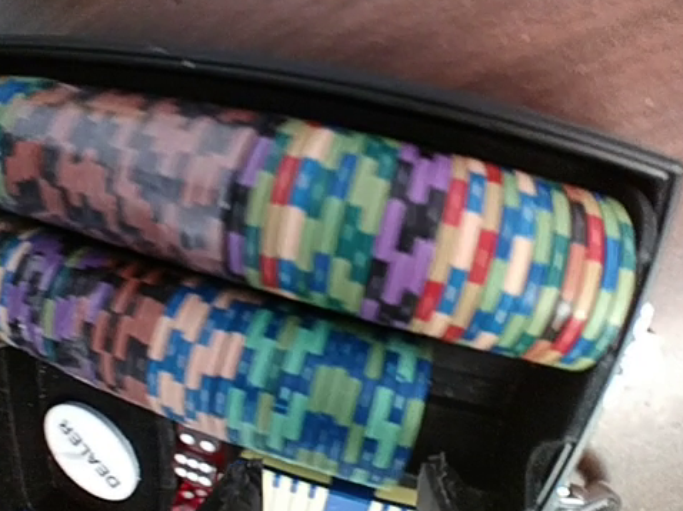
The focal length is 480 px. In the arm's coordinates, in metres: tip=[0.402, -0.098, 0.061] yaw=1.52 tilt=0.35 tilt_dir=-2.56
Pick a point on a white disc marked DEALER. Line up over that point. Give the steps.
White disc marked DEALER: pixel (95, 448)
Where the gripper would land: (344, 470)
Offset right in the image ≈ -0.109 m
Offset up in the image ≈ -0.041 m (measured in the arm's xy plane; from this camera angle, the point appears above the landing spot)
Image right, in the arm's axes = (cos(yaw), sin(yaw)) = (cos(1.52), sin(1.52)) = (0.051, 0.999)
Image up, in the arm's axes = (-sin(yaw), cos(yaw)) = (-0.999, 0.051)
Move = offset right × image right + offset up × image up = -0.109 × (0.051, 0.999) + (-0.041) × (-0.999, 0.051) = (0.035, -0.111) m
New position = tip + move = (0.402, -0.098) + (0.035, -0.111) = (0.437, -0.209) m
Length of the move = √(0.035² + (-0.111)²) = 0.116 m
Lined up already (within 0.02 m)? 0.116 ≥ 0.02, so no
